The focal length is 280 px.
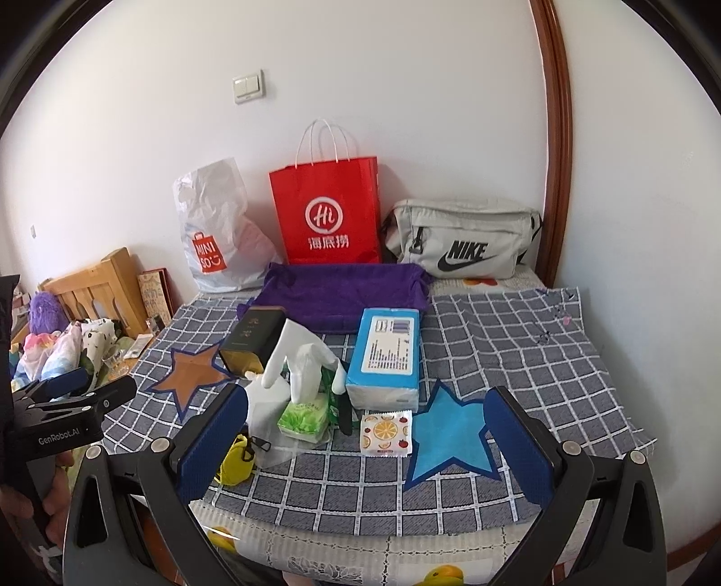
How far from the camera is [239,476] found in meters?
0.258

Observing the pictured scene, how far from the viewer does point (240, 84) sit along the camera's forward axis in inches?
19.26

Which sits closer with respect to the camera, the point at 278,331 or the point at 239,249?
the point at 278,331

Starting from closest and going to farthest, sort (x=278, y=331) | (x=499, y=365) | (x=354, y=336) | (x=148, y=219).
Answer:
(x=499, y=365), (x=278, y=331), (x=354, y=336), (x=148, y=219)

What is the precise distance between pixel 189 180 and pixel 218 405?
0.580 metres

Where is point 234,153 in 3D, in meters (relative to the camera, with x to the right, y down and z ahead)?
(-0.360, -0.419, 0.609)

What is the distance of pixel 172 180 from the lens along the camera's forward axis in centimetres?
64.2

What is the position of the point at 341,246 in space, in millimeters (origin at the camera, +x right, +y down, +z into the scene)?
(-57, -139, 628)

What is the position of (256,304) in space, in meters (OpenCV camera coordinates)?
(-0.226, -0.005, 0.537)

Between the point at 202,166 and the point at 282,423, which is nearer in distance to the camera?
the point at 282,423

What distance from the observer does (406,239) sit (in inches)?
24.40

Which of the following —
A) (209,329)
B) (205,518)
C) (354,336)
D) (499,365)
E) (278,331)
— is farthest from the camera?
(209,329)

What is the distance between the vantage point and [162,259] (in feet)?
2.630

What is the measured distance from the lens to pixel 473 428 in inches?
12.00

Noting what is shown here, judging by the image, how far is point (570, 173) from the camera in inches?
20.47

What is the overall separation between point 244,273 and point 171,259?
0.456m

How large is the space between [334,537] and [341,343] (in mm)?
313

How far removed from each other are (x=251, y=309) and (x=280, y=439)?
24.4cm

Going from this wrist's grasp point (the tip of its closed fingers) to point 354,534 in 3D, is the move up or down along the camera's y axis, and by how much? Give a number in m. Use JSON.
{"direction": "down", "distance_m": 0.194}

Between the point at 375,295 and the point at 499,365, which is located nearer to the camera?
the point at 499,365

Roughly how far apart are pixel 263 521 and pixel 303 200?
1.923 ft

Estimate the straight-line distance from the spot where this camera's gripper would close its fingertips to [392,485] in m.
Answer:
0.211

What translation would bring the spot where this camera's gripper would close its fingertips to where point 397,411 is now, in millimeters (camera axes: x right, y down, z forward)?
(39, 101, 218)

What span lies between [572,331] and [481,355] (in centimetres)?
22.9

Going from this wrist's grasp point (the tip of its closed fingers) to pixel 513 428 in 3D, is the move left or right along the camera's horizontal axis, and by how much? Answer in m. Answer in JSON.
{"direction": "right", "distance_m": 0.049}

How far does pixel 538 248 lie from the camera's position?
0.707 metres

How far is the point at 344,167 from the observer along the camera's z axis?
52.8 cm
